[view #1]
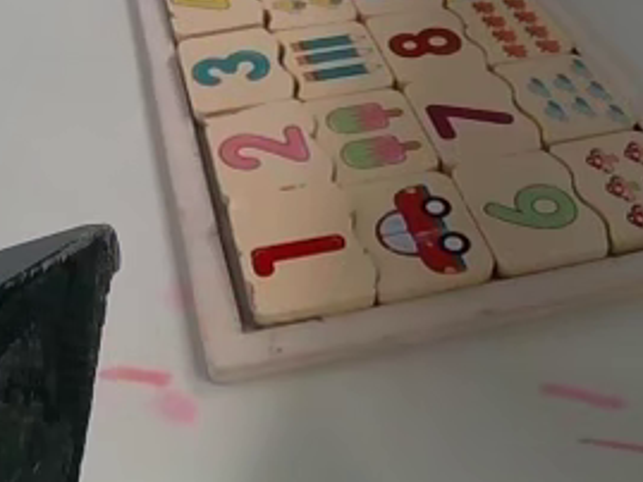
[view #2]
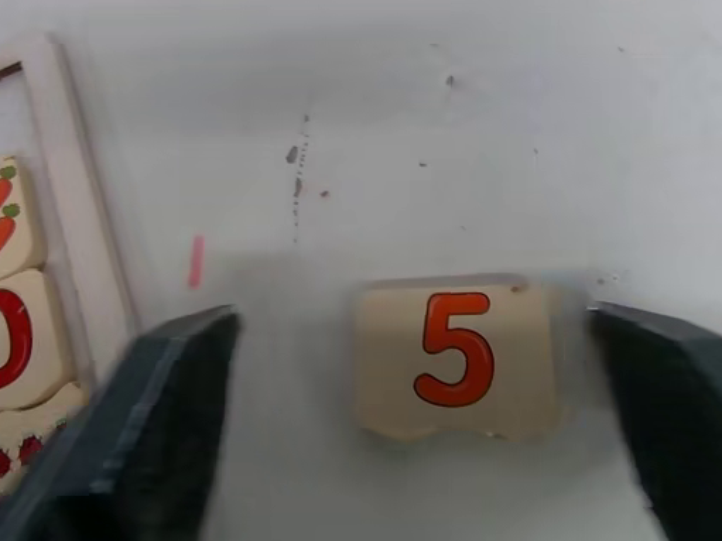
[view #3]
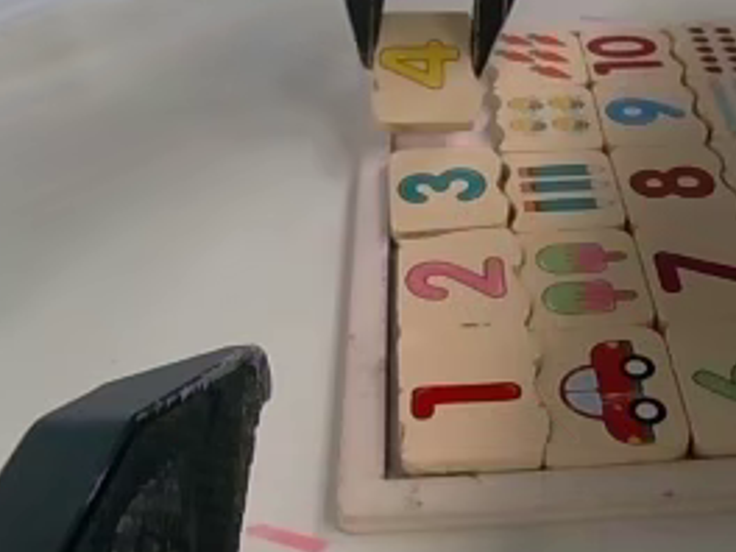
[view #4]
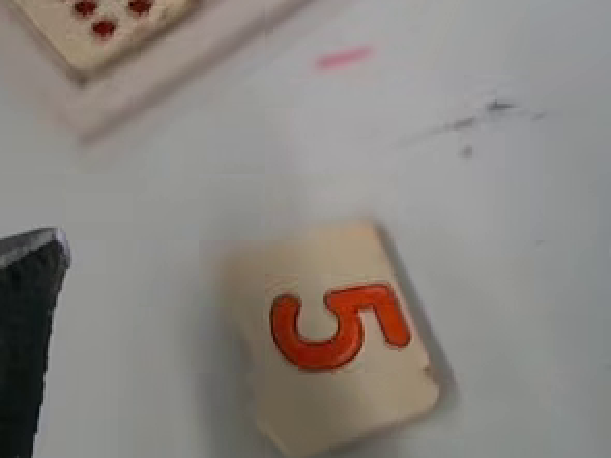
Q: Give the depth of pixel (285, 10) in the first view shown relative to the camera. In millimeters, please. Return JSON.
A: {"result_mm": 287}
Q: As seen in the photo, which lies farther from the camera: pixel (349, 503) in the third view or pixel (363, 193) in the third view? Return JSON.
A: {"result": "pixel (363, 193) in the third view"}
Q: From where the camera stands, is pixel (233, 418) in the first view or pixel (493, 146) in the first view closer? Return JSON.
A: {"result": "pixel (233, 418) in the first view"}
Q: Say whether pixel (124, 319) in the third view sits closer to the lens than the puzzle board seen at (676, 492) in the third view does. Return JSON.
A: {"result": false}
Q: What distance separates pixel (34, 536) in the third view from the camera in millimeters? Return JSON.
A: {"result_mm": 68}
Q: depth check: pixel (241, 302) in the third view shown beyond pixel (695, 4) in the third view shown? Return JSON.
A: {"result": false}
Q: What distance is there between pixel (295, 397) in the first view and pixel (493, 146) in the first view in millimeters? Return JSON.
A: {"result_mm": 88}
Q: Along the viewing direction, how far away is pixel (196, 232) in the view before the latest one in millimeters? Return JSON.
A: {"result_mm": 271}
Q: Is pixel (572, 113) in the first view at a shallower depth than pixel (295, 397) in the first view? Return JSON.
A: {"result": false}
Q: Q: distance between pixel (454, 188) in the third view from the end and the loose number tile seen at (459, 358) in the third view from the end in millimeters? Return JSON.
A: {"result_mm": 36}
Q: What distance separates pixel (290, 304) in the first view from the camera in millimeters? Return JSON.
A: {"result_mm": 200}
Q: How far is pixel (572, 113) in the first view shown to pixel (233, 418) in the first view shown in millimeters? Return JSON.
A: {"result_mm": 125}
